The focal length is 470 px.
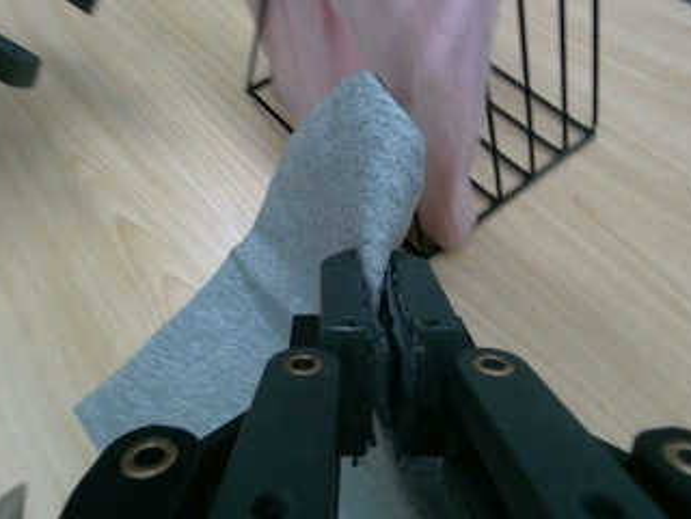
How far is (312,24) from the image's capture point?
0.232 m

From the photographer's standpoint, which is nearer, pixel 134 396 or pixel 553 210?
pixel 134 396

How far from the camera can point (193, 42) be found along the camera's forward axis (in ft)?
1.256

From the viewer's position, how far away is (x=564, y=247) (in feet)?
0.910

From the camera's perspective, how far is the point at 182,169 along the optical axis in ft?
1.022

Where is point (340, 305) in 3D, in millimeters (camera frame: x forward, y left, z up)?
(83, 1, -8)

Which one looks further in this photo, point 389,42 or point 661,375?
point 661,375

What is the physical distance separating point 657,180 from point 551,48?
139mm

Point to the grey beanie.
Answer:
[307, 247]

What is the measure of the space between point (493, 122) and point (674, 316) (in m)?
0.163

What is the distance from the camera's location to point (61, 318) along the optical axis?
0.837 feet

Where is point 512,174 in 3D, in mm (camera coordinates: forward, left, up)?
(307, -108, 55)

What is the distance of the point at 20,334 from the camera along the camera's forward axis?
0.820ft

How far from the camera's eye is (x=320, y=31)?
23.1 centimetres

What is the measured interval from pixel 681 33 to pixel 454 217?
0.290 m

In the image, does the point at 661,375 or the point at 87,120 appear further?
the point at 87,120

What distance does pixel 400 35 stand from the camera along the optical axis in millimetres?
185

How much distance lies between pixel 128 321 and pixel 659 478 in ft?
0.836
